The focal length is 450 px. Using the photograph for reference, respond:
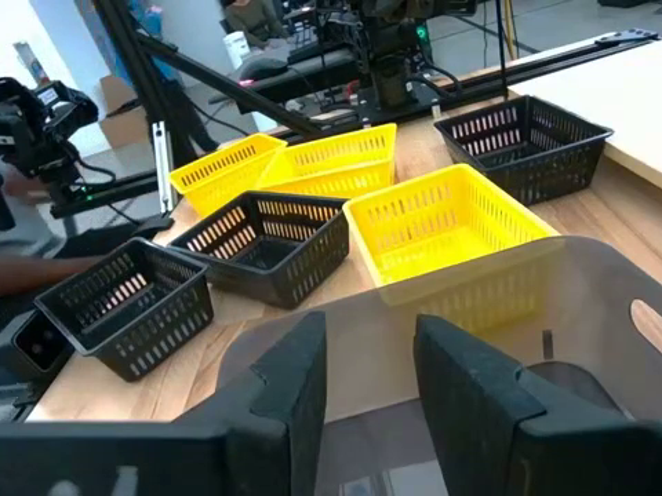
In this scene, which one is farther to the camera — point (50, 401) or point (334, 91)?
point (334, 91)

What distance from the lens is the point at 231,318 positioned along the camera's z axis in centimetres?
39.9

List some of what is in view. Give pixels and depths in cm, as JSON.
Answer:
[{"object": "grey basket", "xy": [613, 360], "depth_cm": 23.8}]

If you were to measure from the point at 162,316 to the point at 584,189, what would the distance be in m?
0.384

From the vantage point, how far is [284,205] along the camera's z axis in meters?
0.465

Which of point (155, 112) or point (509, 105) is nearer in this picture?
point (509, 105)

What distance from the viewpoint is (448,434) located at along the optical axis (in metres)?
0.083

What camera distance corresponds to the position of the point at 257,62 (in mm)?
1095

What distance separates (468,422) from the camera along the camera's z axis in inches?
2.94

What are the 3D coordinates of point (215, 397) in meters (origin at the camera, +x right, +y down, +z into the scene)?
(-0.017, 0.022, 0.064)

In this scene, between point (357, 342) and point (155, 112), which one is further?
point (155, 112)

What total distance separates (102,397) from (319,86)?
86.1cm

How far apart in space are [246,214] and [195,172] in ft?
0.615

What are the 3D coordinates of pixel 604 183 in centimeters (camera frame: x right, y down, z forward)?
(24.9, -5.8, 40.2)

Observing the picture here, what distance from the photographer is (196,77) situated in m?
0.696

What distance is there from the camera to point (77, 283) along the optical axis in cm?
43.6

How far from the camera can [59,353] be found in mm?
415

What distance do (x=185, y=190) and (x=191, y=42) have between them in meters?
3.610
